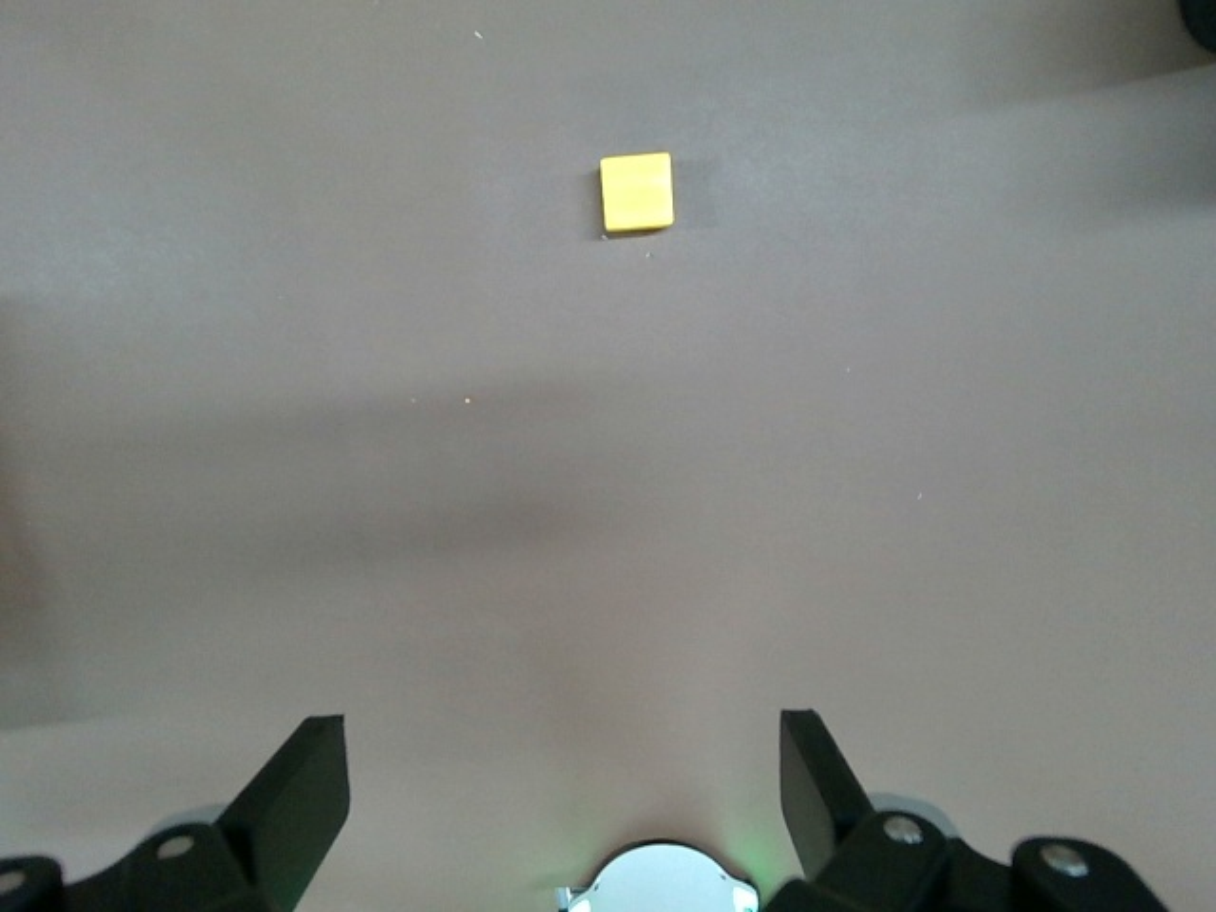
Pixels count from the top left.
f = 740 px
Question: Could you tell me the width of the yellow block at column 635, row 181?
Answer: Side to side, the width of the yellow block at column 635, row 181 is about 5 centimetres.

